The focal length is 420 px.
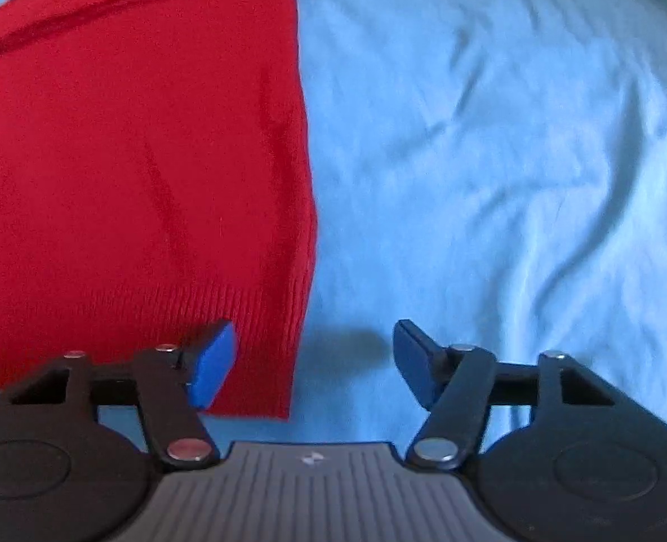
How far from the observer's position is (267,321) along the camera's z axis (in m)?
0.160

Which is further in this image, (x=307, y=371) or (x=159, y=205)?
(x=159, y=205)

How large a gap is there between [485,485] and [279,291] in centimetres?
12.3

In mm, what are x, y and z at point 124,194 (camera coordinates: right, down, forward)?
(-104, -37, 188)

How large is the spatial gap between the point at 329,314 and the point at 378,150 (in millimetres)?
90

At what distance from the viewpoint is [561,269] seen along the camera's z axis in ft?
0.559

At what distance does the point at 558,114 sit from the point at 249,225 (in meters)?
0.197

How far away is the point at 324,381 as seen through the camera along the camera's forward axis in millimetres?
150

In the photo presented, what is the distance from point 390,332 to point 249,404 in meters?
0.059

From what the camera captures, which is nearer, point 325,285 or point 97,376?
point 97,376

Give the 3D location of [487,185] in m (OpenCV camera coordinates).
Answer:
(0.076, -0.041, 0.193)

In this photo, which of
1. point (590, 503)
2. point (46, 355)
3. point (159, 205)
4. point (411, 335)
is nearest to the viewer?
point (590, 503)

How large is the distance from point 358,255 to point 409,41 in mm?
175

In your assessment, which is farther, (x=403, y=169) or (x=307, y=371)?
(x=403, y=169)

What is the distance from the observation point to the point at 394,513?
4.8cm

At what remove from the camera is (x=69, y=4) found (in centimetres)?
30.1

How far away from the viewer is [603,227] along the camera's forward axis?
18.0cm

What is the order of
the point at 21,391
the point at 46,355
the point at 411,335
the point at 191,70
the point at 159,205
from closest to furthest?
the point at 21,391 < the point at 411,335 < the point at 46,355 < the point at 159,205 < the point at 191,70

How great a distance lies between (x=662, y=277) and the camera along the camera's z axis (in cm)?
16.5

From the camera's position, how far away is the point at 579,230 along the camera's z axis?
0.180 m

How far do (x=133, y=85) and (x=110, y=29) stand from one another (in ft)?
0.348

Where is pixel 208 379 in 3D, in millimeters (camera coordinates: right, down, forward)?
(-31, 28, 99)

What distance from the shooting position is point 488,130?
8.33 inches
